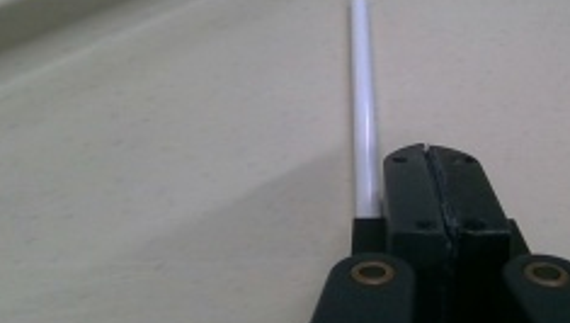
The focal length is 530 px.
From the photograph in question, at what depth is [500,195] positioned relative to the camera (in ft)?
0.371

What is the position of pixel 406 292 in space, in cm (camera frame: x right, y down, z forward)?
(1.6, 1.7, 6.7)

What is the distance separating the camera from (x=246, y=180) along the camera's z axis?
4.37 inches

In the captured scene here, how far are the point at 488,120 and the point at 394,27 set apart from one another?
32 millimetres

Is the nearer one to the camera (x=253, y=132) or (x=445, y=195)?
(x=445, y=195)

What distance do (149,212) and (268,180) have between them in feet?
0.078

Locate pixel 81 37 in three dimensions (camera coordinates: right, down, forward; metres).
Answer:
(-0.041, -0.025, 0.118)

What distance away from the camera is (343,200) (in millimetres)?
111

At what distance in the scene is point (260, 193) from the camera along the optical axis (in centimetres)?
11.0

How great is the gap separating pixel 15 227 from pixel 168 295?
30 mm

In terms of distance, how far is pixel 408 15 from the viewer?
12.8cm

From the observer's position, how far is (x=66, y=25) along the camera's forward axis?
0.384 feet

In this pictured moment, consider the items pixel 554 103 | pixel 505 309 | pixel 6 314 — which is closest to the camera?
pixel 505 309

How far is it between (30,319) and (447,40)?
4.16 inches

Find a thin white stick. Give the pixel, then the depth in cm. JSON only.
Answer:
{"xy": [362, 98], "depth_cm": 11.9}

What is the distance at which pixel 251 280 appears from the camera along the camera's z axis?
104mm

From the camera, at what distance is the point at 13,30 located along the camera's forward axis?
0.113m

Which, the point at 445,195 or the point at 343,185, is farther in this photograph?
the point at 343,185
